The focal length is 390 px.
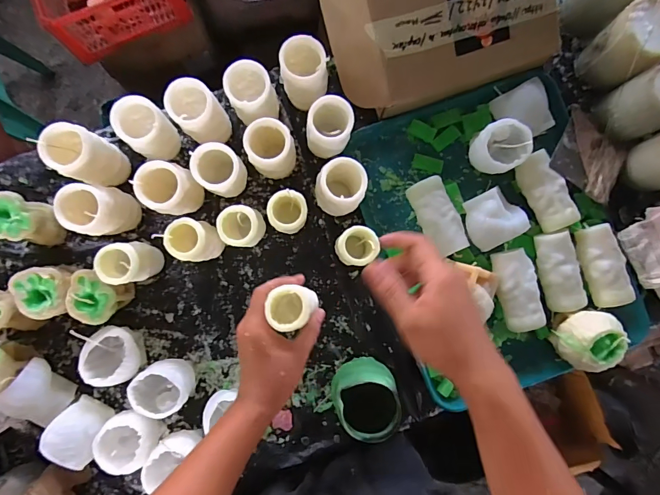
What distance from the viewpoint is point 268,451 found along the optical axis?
0.575 metres

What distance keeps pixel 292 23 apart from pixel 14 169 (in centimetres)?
91.0

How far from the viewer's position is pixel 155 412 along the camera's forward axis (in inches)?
21.18

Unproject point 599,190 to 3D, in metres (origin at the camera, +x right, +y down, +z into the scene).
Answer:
(0.384, -0.082, 0.554)

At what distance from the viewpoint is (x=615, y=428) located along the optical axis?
1237mm

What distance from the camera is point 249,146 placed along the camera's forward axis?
497 mm

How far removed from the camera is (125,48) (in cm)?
106.3

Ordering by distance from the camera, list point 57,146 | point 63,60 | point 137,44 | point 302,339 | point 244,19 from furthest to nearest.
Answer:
point 63,60, point 244,19, point 137,44, point 57,146, point 302,339

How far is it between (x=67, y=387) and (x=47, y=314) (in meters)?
0.125

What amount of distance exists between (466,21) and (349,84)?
170 mm

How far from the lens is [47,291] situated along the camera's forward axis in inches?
20.35

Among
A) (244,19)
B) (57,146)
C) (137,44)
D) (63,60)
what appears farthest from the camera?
(63,60)

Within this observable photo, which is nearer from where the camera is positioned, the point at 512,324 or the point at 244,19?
the point at 512,324

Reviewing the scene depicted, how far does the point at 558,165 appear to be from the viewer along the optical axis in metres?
0.545

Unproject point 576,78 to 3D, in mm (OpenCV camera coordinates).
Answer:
(386, -265, 609)

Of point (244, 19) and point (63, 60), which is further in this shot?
point (63, 60)

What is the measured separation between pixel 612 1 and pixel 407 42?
29.1 cm

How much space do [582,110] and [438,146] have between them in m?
0.244

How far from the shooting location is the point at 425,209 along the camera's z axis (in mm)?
559

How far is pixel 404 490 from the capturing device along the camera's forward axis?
1.562 ft

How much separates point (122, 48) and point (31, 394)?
2.996 feet

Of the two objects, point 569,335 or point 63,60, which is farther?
point 63,60

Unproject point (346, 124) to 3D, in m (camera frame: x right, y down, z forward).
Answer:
(0.021, -0.158, 0.504)
